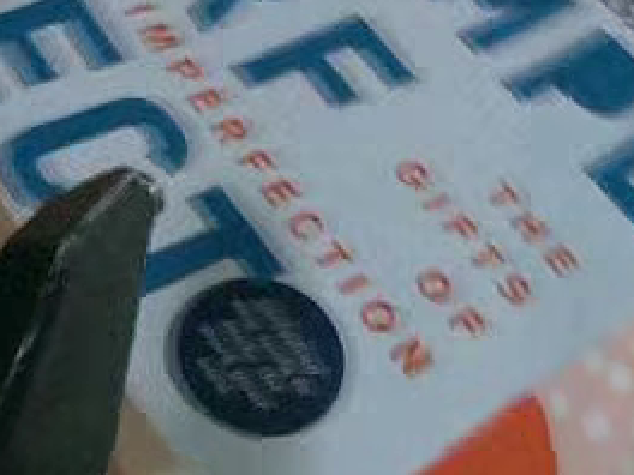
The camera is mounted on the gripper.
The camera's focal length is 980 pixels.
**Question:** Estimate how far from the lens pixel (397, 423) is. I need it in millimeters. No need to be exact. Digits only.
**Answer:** 176

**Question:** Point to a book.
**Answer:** (378, 178)

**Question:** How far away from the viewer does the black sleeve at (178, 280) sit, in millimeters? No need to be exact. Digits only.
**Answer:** not in frame

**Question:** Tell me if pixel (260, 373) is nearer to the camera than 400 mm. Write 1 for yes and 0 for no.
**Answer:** 1

